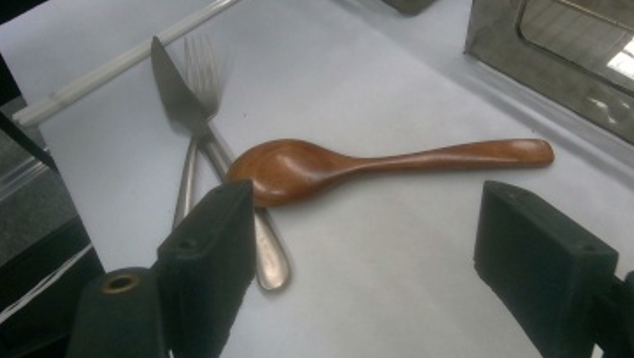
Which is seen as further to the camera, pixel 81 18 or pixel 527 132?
pixel 81 18

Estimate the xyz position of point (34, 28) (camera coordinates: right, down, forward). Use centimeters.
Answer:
(-25.9, -13.8, 35.9)

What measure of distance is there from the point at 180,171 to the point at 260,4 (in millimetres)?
162

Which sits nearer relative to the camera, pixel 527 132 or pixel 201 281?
pixel 201 281

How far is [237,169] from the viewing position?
0.22 m

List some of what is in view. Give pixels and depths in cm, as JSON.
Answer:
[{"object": "spoon", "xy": [381, 160], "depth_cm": 21.1}]

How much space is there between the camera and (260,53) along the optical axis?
0.951ft

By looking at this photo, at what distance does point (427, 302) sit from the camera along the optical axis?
0.18 m

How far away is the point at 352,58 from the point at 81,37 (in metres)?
0.24

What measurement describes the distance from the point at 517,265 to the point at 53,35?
1.356 feet

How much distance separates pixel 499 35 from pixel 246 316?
0.21m

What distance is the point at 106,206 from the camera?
0.25 meters

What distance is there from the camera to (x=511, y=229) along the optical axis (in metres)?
0.08

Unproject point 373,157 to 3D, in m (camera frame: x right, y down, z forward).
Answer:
(0.034, -0.013, 0.227)

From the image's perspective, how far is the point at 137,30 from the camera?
0.33 metres

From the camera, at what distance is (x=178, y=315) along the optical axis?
69mm

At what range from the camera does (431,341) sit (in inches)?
6.84

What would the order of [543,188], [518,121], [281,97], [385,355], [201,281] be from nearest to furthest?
[201,281] → [385,355] → [543,188] → [518,121] → [281,97]
